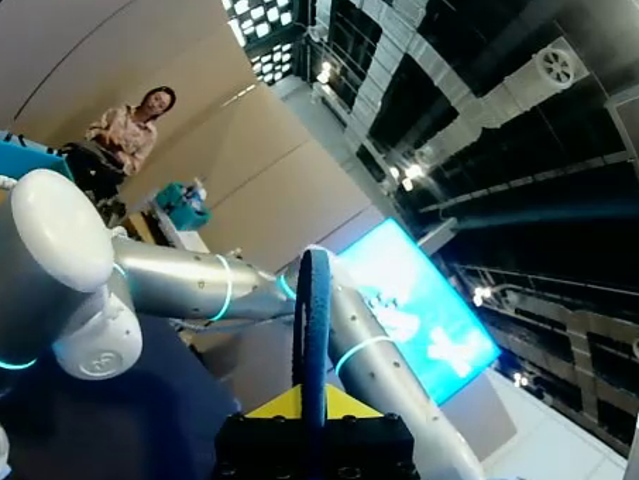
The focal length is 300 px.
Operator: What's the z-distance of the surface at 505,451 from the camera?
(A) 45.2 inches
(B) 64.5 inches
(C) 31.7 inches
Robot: (B) 64.5 inches
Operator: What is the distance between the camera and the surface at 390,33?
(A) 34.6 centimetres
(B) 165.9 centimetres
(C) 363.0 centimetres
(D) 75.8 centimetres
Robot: (C) 363.0 centimetres
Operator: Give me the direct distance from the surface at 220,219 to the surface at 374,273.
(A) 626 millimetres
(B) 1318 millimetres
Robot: (B) 1318 millimetres
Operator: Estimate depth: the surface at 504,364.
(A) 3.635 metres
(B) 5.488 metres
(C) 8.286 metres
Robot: (B) 5.488 metres
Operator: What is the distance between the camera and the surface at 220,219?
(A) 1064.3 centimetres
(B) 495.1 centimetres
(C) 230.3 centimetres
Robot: (C) 230.3 centimetres
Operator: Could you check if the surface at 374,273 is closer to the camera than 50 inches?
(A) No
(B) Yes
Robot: (A) No
